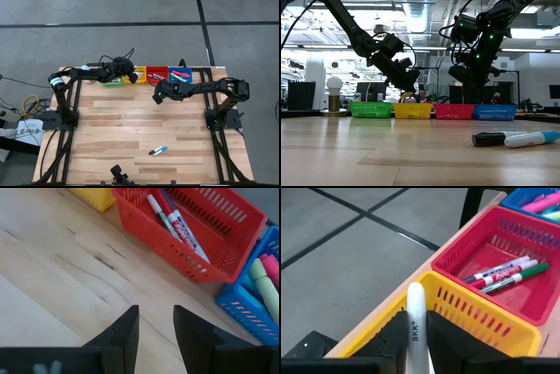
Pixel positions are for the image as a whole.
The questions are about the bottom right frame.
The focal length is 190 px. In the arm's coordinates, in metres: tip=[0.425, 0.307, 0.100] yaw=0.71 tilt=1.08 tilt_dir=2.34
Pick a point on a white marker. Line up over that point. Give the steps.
White marker: pixel (415, 312)
Where the gripper would land: (418, 320)
Gap right in the picture ≈ -0.001 m
Gap up in the picture ≈ 0.000 m
Picture right, in the arm's axes = (cos(yaw), sin(yaw)) = (cos(0.71), sin(0.71)) = (0.758, 0.652)
Picture up, in the arm's axes = (-sin(yaw), cos(yaw)) = (-0.652, 0.758)
Move = gap right × picture right + gap up × picture up = -0.001 × (0.758, 0.652) + 0.000 × (-0.652, 0.758) = (-0.001, -0.001) m
New position = tip + move = (0.425, 0.307) + (-0.001, -0.001) = (0.424, 0.306) m
Length of the move = √((-0.001)² + (-0.001)²) = 0.001 m
Lined up before moving (within 0.02 m)? 0.001 < 0.02, so yes
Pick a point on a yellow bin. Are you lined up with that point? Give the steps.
Yellow bin: pixel (479, 318)
Where the gripper would land: (418, 320)
Gap right in the picture ≈ 0.057 m
Gap up in the picture ≈ 0.040 m
Picture right, in the arm's axes = (cos(yaw), sin(yaw)) = (cos(0.71), sin(0.71)) = (0.758, 0.652)
Picture up, in the arm's axes = (-sin(yaw), cos(yaw)) = (-0.652, 0.758)
Move = gap right × picture right + gap up × picture up = 0.057 × (0.758, 0.652) + 0.040 × (-0.652, 0.758) = (0.017, 0.067) m
New position = tip + move = (0.425, 0.307) + (0.017, 0.067) = (0.442, 0.374) m
Length of the move = √(0.017² + 0.067²) = 0.069 m
Lined up (within 0.02 m)? 0.069 ≥ 0.02, so no
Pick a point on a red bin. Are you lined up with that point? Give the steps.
Red bin: pixel (512, 295)
Where the gripper would land: (418, 320)
Gap right in the picture ≈ 0.117 m
Gap up in the picture ≈ 0.090 m
Picture right, in the arm's axes = (cos(yaw), sin(yaw)) = (cos(0.71), sin(0.71)) = (0.758, 0.652)
Picture up, in the arm's axes = (-sin(yaw), cos(yaw)) = (-0.652, 0.758)
Move = gap right × picture right + gap up × picture up = 0.117 × (0.758, 0.652) + 0.090 × (-0.652, 0.758) = (0.030, 0.145) m
New position = tip + move = (0.425, 0.307) + (0.030, 0.145) = (0.455, 0.452) m
Length of the move = √(0.030² + 0.145²) = 0.148 m
Lined up (within 0.02 m)? 0.148 ≥ 0.02, so no
